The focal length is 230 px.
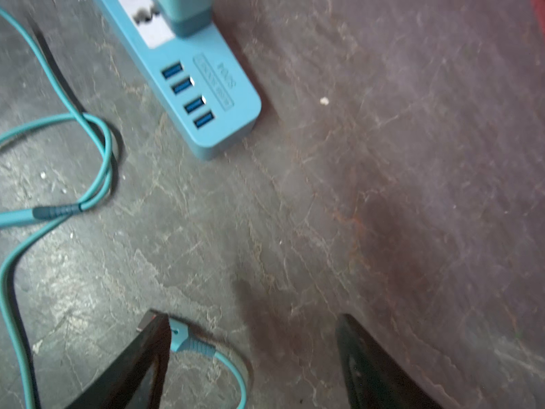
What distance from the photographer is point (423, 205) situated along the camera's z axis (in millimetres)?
213

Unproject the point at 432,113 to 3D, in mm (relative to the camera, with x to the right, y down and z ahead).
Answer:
(146, -78, 221)

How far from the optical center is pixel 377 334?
0.19 meters

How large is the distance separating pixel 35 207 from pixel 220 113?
116 mm

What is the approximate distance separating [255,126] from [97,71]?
0.363 feet

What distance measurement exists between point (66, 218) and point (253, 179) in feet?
0.40

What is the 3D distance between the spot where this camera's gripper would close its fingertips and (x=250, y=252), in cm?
7.2

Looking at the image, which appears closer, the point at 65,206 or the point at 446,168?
the point at 65,206

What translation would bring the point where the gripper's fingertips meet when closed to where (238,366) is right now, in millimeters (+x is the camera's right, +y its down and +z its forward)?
(-17, 56, 64)

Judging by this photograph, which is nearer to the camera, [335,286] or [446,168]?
[335,286]

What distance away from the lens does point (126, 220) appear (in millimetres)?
142

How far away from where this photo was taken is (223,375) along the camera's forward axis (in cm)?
15.6

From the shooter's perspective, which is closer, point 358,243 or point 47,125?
point 47,125

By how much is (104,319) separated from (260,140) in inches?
5.98

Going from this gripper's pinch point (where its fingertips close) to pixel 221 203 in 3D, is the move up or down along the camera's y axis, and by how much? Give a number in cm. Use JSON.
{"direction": "up", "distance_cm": 5.0}

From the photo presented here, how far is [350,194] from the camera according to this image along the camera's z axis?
192mm

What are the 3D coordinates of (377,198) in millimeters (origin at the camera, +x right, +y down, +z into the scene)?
(86, -5, 199)

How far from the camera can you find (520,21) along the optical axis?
26.3 centimetres

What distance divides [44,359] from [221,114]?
17.2 centimetres

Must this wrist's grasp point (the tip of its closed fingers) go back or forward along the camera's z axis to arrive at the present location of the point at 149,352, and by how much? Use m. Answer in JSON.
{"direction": "back", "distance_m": 0.018}

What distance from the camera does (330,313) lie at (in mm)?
182

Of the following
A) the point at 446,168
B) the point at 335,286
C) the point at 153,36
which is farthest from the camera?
the point at 446,168

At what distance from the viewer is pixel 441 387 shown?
0.21 meters

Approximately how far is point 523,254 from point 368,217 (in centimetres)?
17.5

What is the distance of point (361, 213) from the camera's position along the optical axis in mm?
194

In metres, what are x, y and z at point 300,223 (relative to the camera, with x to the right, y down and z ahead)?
(0.020, 0.013, 0.178)

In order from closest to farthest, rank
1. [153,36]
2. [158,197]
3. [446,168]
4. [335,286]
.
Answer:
[153,36] → [158,197] → [335,286] → [446,168]
